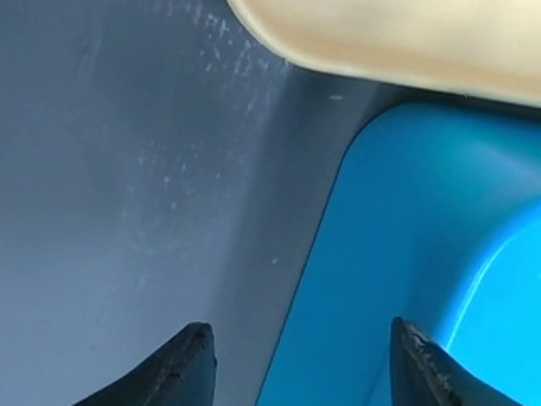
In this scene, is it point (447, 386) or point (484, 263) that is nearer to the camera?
point (447, 386)

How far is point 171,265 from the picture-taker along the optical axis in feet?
0.594

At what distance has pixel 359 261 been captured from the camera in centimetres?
16.8

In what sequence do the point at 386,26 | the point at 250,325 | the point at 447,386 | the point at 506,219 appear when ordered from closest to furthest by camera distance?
the point at 447,386, the point at 506,219, the point at 386,26, the point at 250,325

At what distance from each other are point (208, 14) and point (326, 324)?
8.6 centimetres

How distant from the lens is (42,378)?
184mm

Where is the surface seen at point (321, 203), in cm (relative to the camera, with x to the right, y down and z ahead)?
(1.5, 0.0, 19.0)

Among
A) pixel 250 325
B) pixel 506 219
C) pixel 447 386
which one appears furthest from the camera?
pixel 250 325

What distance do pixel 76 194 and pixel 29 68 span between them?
0.106ft

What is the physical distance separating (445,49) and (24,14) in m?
0.103

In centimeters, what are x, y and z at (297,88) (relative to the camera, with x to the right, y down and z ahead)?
(0.7, -2.9, 16.8)

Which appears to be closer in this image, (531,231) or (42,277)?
(531,231)

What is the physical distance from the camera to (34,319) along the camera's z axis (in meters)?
0.173

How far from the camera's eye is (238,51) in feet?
0.516

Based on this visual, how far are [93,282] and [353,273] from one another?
0.068 metres

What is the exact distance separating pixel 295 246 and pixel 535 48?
8.9cm

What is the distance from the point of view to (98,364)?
0.620 feet

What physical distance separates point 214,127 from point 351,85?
0.038 metres

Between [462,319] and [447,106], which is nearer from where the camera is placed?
[462,319]

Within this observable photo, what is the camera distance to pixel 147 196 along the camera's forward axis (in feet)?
0.549

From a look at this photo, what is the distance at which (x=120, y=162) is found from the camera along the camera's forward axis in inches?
6.30

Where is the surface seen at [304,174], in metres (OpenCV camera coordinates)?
(0.009, -0.008, 0.182)

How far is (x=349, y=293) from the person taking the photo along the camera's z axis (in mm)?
170
